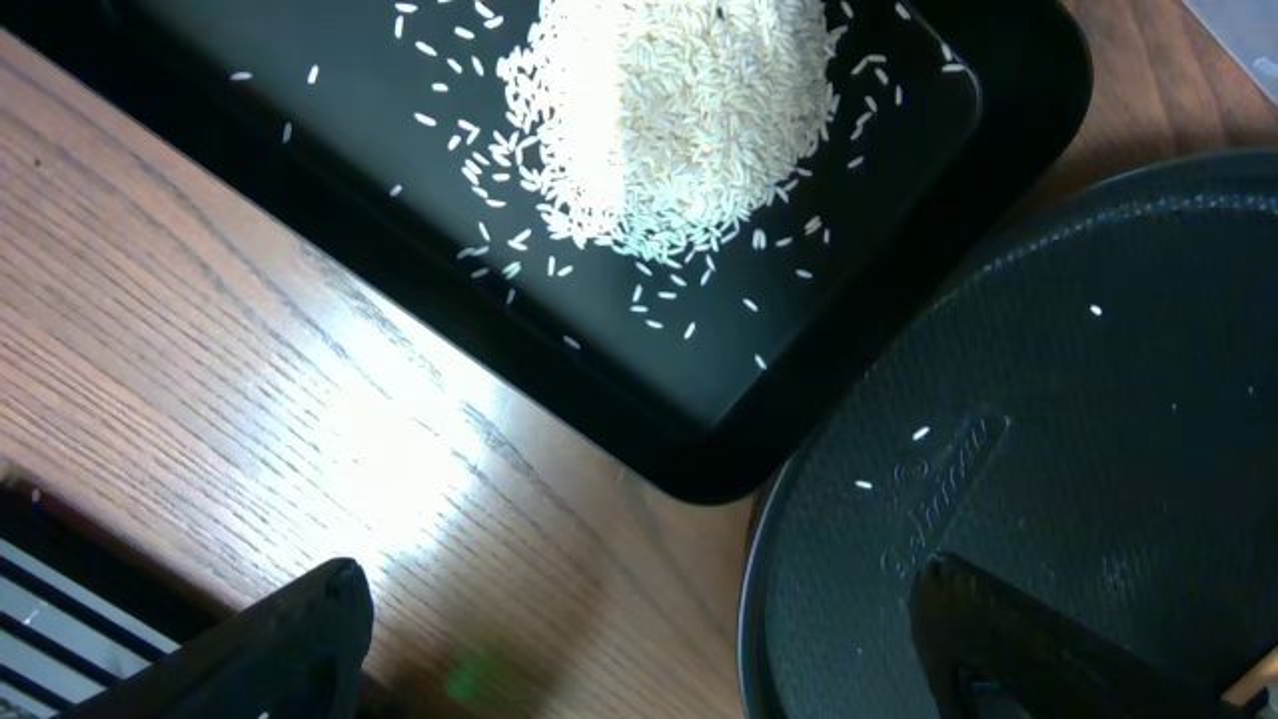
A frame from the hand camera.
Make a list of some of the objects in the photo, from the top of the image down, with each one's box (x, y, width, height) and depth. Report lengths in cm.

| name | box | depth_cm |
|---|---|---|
| black tray | [0, 0, 1090, 503] | 21.1 |
| white rice pile | [497, 0, 350, 264] | 21.9 |
| round black pan | [739, 154, 539, 565] | 26.4 |

